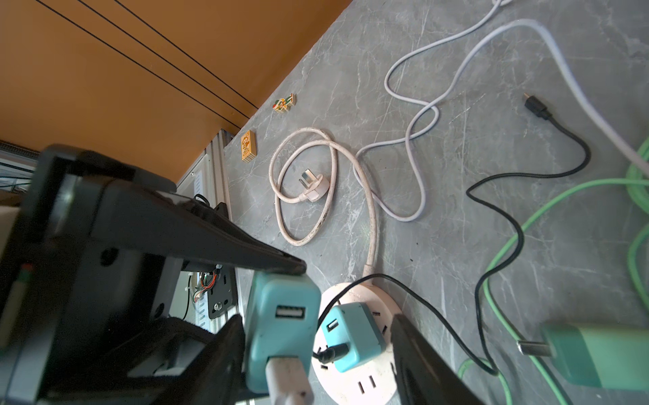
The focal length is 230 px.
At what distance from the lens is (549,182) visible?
185 mm

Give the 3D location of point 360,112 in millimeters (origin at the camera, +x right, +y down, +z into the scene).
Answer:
(61, -113, 325)

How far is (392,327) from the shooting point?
3.80 inches

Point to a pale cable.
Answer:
(284, 382)

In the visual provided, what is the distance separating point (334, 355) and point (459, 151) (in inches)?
8.34

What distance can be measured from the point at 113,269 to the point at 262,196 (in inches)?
12.59

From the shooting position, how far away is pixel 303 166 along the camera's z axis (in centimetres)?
36.6

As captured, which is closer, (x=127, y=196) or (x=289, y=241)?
(x=127, y=196)

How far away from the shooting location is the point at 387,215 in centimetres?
26.0

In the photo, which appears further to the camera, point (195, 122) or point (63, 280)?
point (195, 122)

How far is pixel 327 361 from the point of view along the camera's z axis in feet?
0.52

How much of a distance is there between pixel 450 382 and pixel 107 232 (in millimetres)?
116

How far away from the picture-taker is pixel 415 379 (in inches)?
2.98

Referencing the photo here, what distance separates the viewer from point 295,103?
425 mm

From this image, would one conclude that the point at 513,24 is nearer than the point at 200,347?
No

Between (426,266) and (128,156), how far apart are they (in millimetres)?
692

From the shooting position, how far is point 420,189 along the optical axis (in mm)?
245

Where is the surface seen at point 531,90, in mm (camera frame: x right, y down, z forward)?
(198, -92, 209)
